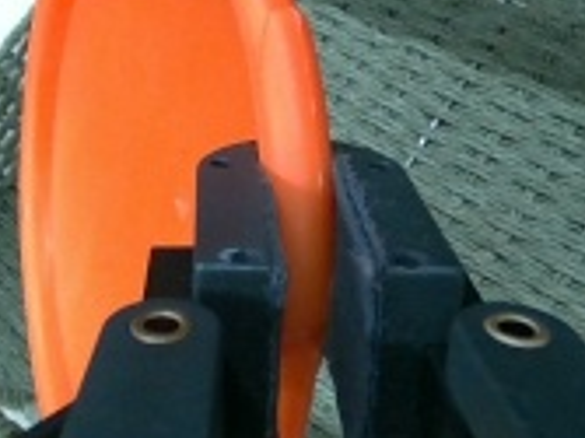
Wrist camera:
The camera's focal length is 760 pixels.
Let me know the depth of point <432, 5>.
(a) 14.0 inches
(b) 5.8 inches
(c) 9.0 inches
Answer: a
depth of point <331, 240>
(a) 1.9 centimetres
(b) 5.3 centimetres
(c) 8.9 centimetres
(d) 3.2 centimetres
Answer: c
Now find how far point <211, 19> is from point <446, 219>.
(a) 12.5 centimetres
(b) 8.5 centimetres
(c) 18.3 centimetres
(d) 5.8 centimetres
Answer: c
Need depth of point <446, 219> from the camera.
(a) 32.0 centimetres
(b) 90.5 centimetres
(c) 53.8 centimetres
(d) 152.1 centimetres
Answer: a
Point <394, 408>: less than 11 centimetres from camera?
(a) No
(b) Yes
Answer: b
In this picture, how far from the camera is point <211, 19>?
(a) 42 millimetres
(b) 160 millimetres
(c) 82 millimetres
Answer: b
